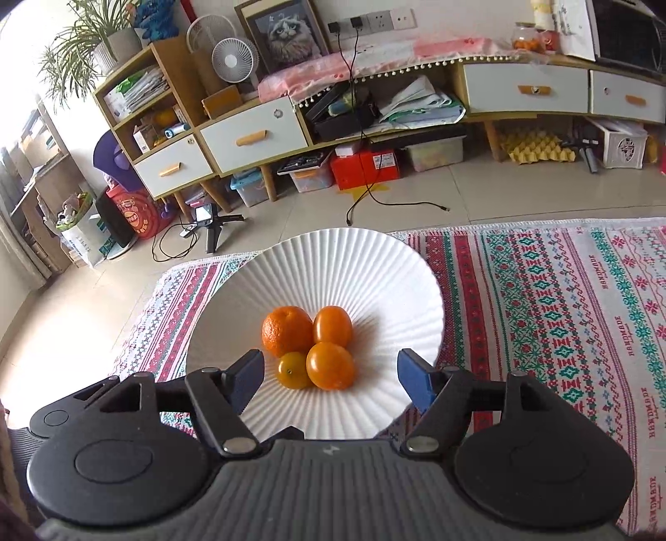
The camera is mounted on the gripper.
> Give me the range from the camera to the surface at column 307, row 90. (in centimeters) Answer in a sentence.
In camera coordinates, the surface at column 307, row 90 has a depth of 62.1 centimeters.
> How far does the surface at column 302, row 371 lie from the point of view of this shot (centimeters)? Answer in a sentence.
From the viewpoint of this photo, the surface at column 302, row 371 is 16.3 centimeters away.
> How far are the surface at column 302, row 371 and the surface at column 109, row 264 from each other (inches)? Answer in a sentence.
The surface at column 302, row 371 and the surface at column 109, row 264 are 52.8 inches apart.
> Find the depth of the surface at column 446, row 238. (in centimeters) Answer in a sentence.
Looking through the camera, the surface at column 446, row 238 is about 21.9 centimeters away.
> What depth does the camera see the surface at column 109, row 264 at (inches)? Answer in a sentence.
In this image, the depth of the surface at column 109, row 264 is roughly 43.4 inches.
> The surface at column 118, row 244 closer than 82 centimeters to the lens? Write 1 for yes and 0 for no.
0
